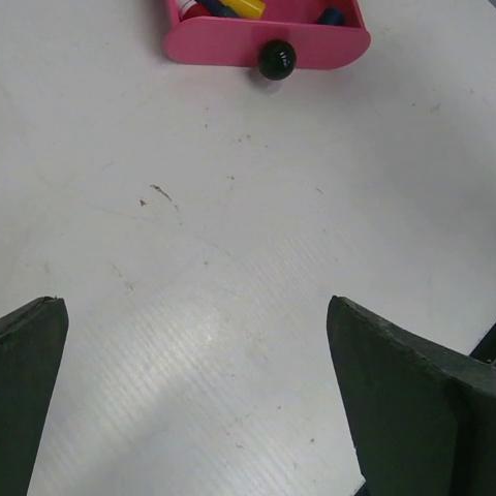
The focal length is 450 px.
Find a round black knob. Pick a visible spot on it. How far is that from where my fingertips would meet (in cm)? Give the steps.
Where the fingertips would meet: at (195, 308), depth: about 14.9 cm
Round black knob: at (276, 62), depth: about 35.0 cm
Forward = object depth - fingertip depth = 35.0 - 14.9 = 20.1 cm
Right of the fingertips: about 6.2 cm
Down from the fingertips: about -16.7 cm
Total distance = sqrt(forward^2 + right^2 + down^2) = sqrt(20.1^2 + 6.2^2 + (-16.7)^2) = 26.9 cm
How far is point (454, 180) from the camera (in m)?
0.397
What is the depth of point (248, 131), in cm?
35.5
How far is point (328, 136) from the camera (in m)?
0.376
